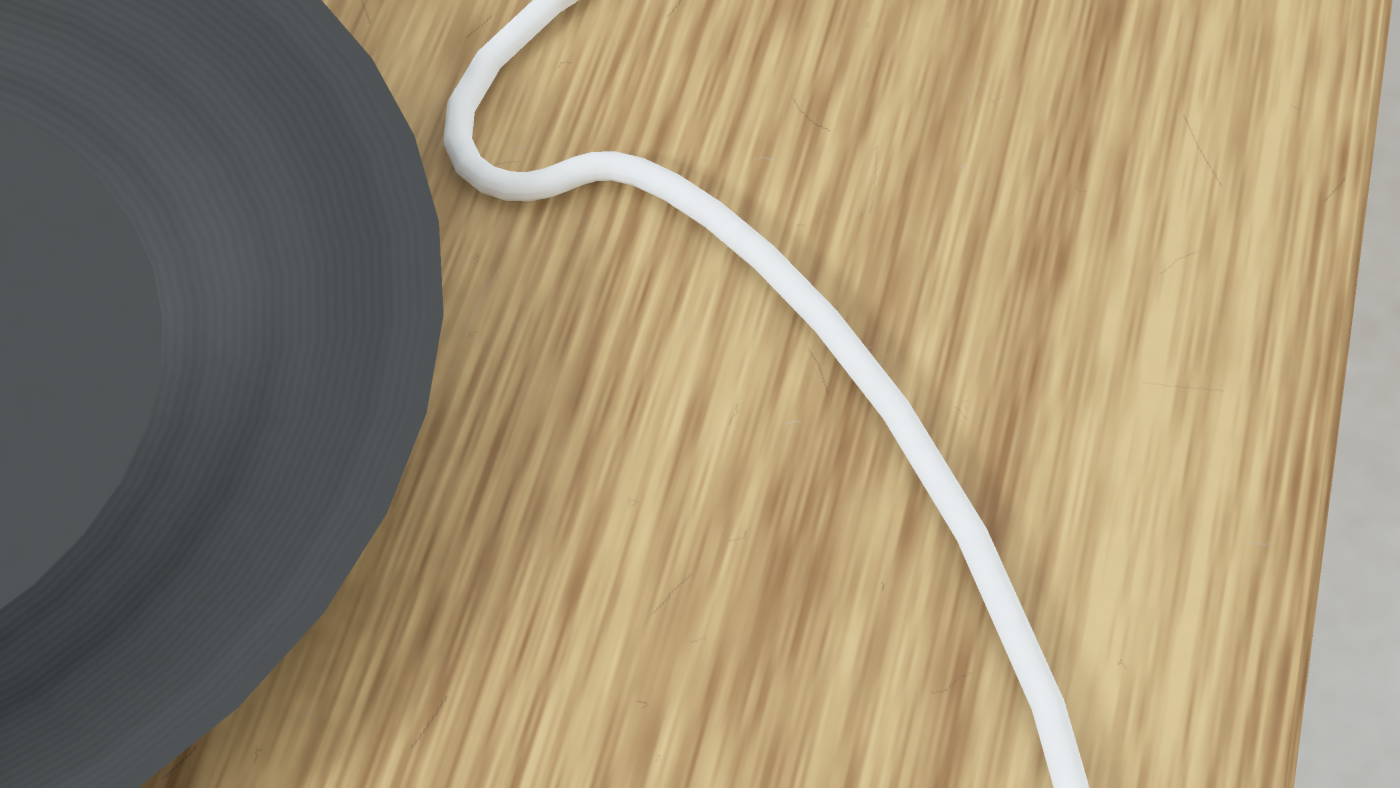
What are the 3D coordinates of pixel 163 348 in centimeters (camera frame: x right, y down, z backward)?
(-10.0, -0.8, -49.5)

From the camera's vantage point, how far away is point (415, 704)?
45.6 centimetres

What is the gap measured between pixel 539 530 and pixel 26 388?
9.9 cm

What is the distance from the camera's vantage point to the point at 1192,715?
1.499 ft

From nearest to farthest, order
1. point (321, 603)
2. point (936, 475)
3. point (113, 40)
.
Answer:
point (321, 603)
point (936, 475)
point (113, 40)

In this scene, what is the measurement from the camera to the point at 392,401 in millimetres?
469

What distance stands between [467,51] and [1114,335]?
5.74 inches

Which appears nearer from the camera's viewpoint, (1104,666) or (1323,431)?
(1104,666)

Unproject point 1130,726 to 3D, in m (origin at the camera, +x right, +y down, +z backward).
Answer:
(0.074, 0.057, -0.456)

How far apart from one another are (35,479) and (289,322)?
54 mm

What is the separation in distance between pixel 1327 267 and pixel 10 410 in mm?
251

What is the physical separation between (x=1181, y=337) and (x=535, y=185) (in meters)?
0.128

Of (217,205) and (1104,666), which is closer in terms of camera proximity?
(1104,666)

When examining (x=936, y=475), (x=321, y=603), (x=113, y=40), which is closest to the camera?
(x=321, y=603)

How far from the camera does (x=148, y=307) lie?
0.501 meters

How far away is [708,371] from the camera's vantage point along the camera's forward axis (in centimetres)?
49.9

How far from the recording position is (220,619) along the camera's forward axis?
446mm

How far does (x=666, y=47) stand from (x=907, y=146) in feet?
0.181

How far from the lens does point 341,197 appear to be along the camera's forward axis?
50.1 cm

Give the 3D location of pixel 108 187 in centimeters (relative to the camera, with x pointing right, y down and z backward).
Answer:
(-11.5, -4.0, -51.8)

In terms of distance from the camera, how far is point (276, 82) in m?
0.519

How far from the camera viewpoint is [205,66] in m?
0.524
